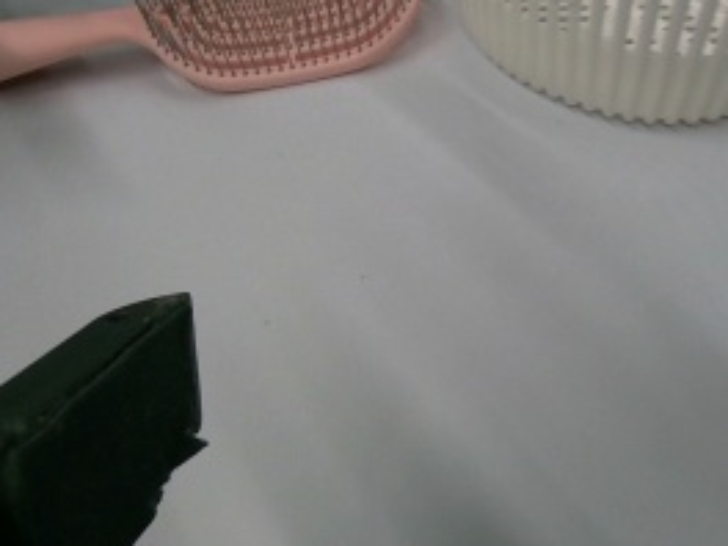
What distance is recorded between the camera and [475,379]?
0.163 m

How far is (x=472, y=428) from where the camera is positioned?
156 mm

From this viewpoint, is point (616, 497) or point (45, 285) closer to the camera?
point (616, 497)

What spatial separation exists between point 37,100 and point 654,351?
0.274m

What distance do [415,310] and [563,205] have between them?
0.202 ft

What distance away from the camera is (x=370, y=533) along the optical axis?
5.75 inches

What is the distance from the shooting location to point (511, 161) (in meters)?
0.208

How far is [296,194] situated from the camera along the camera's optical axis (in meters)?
0.218

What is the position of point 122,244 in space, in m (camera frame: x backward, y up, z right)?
(-0.220, 0.010, -0.083)

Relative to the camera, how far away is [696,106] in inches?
7.51

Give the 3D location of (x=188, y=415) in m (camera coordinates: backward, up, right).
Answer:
(-0.081, -0.018, -0.022)

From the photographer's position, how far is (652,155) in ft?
0.646

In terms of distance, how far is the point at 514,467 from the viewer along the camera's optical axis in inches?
5.82

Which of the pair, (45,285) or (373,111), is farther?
(373,111)

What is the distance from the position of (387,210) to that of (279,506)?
0.324 ft

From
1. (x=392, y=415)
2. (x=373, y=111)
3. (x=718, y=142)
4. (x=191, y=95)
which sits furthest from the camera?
(x=191, y=95)
